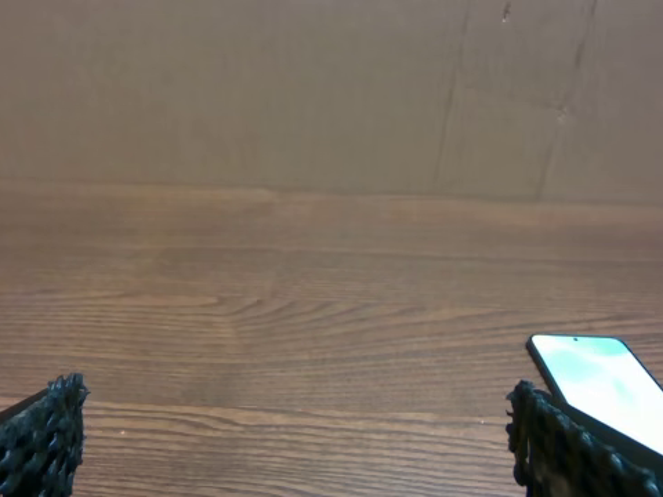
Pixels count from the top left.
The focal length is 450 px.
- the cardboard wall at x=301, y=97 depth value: 566 millimeters
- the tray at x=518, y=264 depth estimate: no tray in view
